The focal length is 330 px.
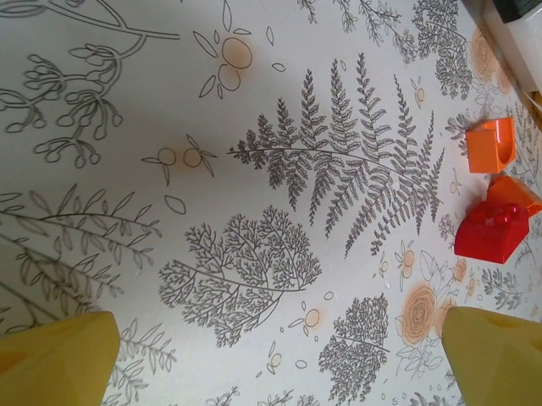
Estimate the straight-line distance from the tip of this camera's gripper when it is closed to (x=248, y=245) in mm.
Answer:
46

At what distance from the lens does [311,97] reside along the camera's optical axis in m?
0.15

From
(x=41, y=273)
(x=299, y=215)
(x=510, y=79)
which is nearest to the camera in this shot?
(x=41, y=273)

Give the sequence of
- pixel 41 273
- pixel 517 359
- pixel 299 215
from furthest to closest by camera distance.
pixel 299 215, pixel 41 273, pixel 517 359

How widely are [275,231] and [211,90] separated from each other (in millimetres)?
62

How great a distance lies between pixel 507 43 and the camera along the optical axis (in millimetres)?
231

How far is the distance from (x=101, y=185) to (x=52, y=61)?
37mm

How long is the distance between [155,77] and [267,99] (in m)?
0.04

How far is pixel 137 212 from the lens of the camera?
0.353ft

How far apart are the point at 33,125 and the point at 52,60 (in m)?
0.02

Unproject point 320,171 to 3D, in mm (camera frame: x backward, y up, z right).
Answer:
(-154, 15, 22)

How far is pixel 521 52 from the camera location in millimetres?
217

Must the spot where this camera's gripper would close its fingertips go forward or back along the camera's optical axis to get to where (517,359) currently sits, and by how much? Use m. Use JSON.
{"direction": "back", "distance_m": 0.028}

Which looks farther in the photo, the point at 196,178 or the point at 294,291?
the point at 294,291

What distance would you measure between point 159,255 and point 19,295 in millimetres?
39

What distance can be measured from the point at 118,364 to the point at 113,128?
7.7 centimetres

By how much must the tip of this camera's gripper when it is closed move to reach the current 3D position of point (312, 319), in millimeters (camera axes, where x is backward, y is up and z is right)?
(-65, -22, 17)

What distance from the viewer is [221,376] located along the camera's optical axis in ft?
0.43

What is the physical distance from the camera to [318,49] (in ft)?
0.48

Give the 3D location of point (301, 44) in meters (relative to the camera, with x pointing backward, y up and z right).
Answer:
(-0.141, 0.068, 0.012)

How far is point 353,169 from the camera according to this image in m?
0.17

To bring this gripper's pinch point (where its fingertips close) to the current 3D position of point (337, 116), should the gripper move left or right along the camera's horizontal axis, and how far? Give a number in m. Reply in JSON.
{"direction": "right", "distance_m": 0.029}

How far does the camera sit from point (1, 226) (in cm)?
8.7

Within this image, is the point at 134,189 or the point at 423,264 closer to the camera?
the point at 134,189

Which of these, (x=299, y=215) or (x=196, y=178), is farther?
(x=299, y=215)

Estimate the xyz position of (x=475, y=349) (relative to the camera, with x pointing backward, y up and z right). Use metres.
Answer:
(-0.079, -0.036, 0.049)

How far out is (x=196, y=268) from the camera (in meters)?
0.12
